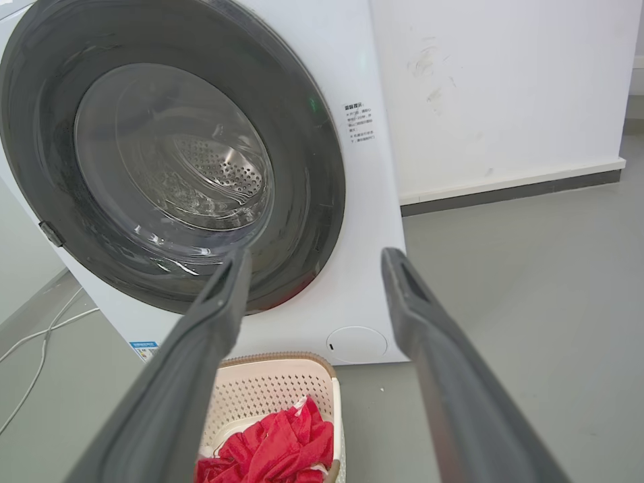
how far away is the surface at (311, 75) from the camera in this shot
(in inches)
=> 14.7in.
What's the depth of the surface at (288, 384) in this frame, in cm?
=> Its depth is about 61.7cm.
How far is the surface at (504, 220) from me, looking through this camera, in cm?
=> Roughly 99.4cm from the viewpoint.
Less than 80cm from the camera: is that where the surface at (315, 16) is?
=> Yes
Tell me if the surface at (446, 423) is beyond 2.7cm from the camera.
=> Yes
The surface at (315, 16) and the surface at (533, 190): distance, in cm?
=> Roughly 95.7cm.
